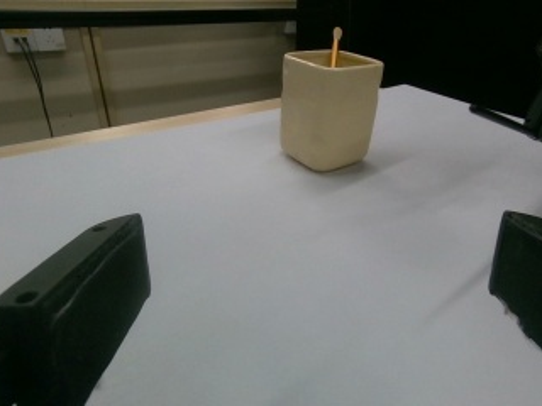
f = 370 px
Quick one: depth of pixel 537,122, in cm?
It's about 27.0 cm away.

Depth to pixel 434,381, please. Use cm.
I'd estimate 19.2 cm.

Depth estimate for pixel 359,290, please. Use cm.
Looks like 24.8 cm.

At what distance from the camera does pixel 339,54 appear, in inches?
16.0 in.

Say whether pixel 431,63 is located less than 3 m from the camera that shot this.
Yes

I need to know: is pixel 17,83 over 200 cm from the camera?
No

